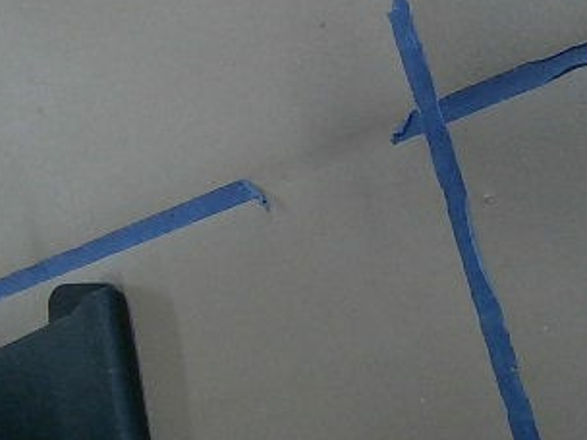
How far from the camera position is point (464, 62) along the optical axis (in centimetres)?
33.1

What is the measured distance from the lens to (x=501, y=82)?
32.3 cm

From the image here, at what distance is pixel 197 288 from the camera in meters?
0.40

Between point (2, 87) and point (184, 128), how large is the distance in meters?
0.12

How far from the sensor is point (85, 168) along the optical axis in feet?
1.42

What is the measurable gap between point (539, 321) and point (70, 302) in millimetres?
224

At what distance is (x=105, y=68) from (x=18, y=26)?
6.1cm

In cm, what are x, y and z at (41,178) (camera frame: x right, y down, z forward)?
(-12.1, -2.1, 44.6)

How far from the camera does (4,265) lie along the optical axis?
46.0cm

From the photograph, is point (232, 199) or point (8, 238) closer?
point (232, 199)

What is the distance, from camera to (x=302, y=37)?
1.206 ft

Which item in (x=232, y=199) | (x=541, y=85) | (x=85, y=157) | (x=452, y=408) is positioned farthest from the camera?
(x=85, y=157)

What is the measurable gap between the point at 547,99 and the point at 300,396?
157mm

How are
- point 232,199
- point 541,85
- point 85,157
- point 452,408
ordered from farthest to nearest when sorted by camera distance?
point 85,157 > point 232,199 > point 452,408 > point 541,85

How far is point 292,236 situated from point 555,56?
0.13 m

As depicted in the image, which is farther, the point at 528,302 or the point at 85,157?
the point at 85,157

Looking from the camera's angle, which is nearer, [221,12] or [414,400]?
[414,400]

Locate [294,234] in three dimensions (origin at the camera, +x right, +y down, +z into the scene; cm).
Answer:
(0.1, 0.6, 37.2)

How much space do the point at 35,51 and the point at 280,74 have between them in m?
0.14

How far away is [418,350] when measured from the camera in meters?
0.34

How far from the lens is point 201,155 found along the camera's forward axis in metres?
0.40

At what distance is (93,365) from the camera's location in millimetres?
414

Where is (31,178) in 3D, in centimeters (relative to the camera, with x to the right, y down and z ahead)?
(-12.6, -2.1, 45.0)
